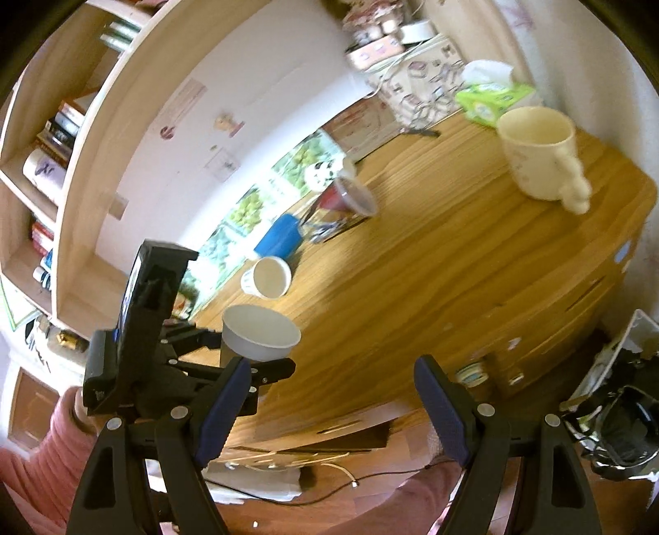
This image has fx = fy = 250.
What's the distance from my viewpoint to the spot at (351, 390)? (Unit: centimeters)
~26.4 centimeters

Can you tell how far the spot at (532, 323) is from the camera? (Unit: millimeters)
~182 millimeters

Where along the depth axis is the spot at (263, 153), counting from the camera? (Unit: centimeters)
~54.4 centimeters

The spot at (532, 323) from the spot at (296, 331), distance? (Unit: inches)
~8.9 inches

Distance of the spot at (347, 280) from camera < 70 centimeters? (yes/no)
yes

